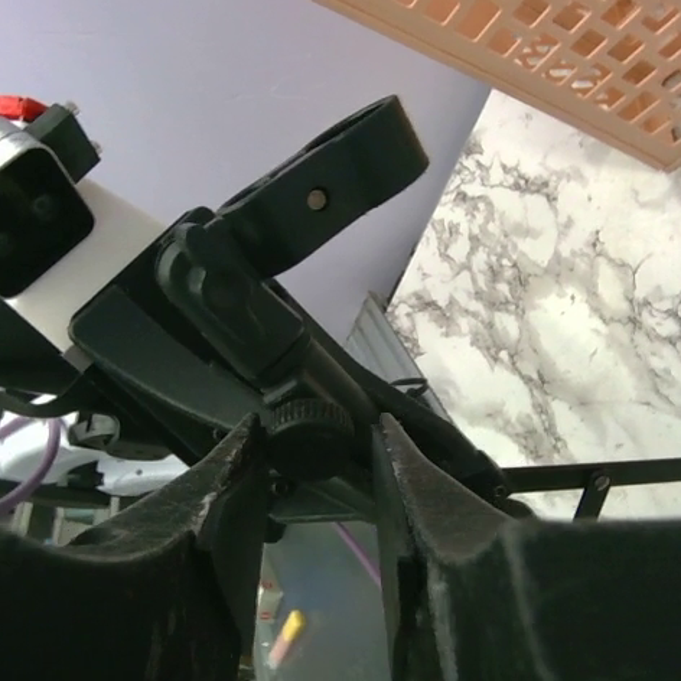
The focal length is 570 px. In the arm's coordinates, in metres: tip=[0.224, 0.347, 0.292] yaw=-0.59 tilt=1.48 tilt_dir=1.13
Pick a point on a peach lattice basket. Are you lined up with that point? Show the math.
Peach lattice basket: pixel (655, 78)
Going straight down, the gripper lands at: (560, 470)
Gap right in the picture ≈ 0.034 m
Gap up in the picture ≈ 0.236 m
Picture right, in the arm's axes = (cos(yaw), sin(yaw)) = (cos(-0.59), sin(-0.59)) = (0.831, -0.556)
Picture up, in the arm's axes = (-sin(yaw), cos(yaw)) = (0.556, 0.831)
Move = gap right × picture right + gap up × picture up = 0.034 × (0.831, -0.556) + 0.236 × (0.556, 0.831) = (0.159, 0.177) m
New position = tip + move = (0.224, 0.347) + (0.159, 0.177) = (0.383, 0.524) m
Length of the move = √(0.159² + 0.177²) = 0.238 m
Lined up (within 0.02 m)? 0.238 ≥ 0.02, so no
